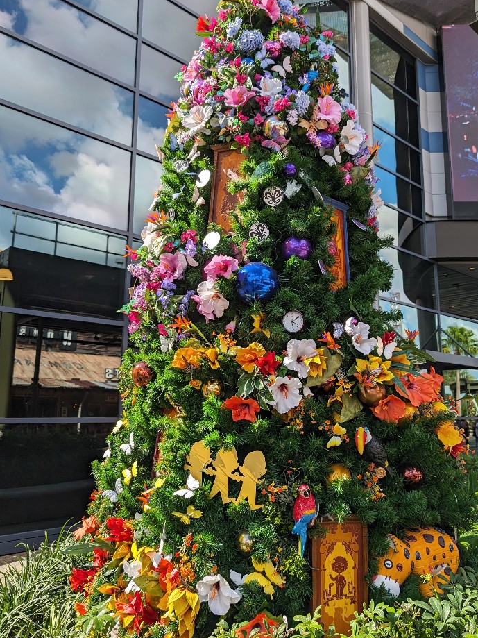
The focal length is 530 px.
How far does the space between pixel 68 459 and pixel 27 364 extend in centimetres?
132

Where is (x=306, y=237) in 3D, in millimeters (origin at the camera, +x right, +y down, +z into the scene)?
(370, -446, 2850)

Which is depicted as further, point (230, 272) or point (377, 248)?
point (377, 248)

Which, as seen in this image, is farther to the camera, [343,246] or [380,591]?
[343,246]

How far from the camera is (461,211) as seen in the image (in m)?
13.0

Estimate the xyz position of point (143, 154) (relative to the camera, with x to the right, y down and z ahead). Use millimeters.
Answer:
(-1416, -2451, 7788)

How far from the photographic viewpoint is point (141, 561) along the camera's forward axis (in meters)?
2.62

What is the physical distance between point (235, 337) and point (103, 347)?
4733 millimetres

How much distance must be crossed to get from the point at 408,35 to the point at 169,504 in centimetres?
1346

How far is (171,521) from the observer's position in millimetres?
2600

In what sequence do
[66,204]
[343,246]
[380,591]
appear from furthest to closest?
1. [66,204]
2. [343,246]
3. [380,591]

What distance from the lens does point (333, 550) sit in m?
2.49

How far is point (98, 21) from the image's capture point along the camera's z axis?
7.42 m

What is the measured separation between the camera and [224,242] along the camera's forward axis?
9.43ft

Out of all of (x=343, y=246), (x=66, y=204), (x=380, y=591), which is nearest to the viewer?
(x=380, y=591)

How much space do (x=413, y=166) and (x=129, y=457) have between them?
39.1 feet

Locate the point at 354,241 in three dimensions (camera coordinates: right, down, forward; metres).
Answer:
(0.72, -0.48, 3.23)

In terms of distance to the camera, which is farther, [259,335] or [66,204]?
[66,204]

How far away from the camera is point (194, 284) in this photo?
3.03 meters

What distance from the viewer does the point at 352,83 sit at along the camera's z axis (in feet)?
36.8

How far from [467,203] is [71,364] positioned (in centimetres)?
1053

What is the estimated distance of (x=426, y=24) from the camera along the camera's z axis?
13337 millimetres

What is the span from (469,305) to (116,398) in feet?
37.0
